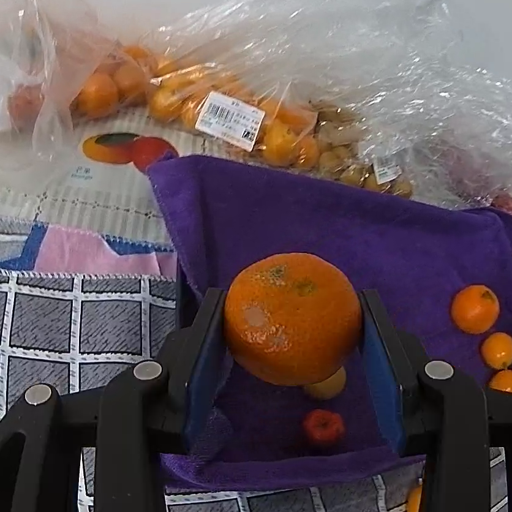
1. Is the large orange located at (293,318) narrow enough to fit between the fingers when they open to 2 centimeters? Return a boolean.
False
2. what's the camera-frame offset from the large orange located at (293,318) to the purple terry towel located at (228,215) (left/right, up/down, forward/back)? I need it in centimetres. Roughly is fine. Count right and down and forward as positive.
-4, -2, 17
